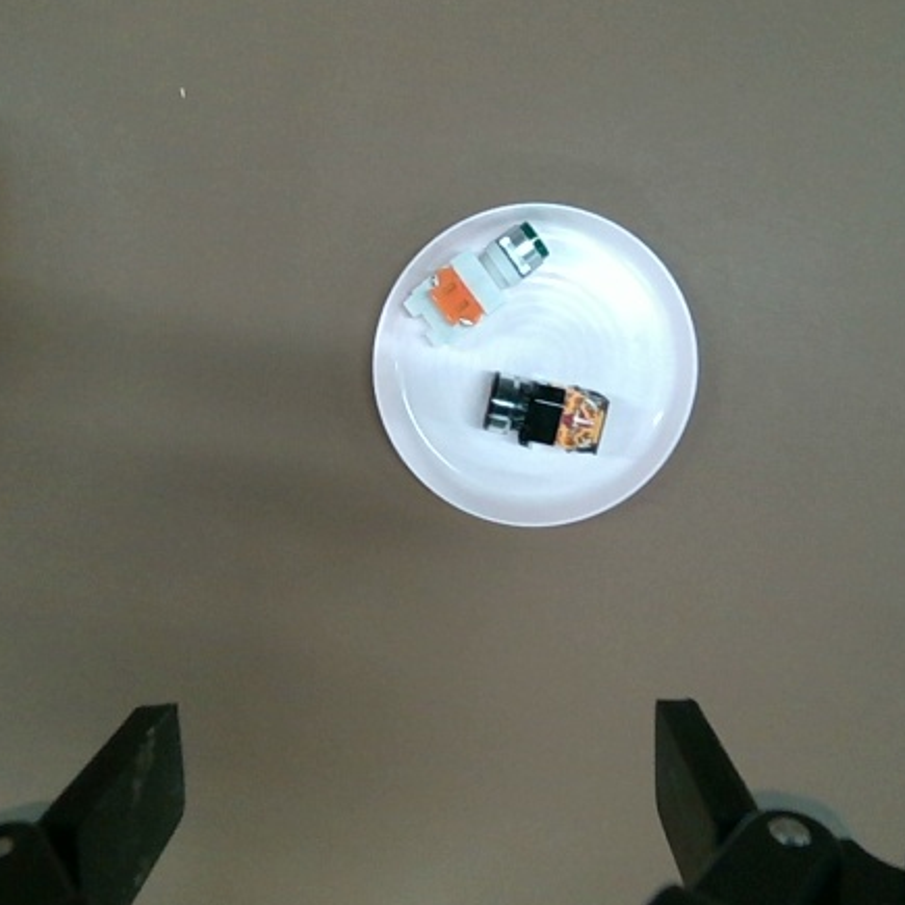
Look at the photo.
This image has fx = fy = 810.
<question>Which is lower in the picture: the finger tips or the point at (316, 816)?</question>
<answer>The point at (316, 816).</answer>
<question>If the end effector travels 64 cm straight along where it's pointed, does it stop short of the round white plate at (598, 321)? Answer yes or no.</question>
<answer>No.</answer>
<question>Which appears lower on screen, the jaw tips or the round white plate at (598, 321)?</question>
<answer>The jaw tips.</answer>
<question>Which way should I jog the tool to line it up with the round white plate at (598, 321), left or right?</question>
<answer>Right.</answer>
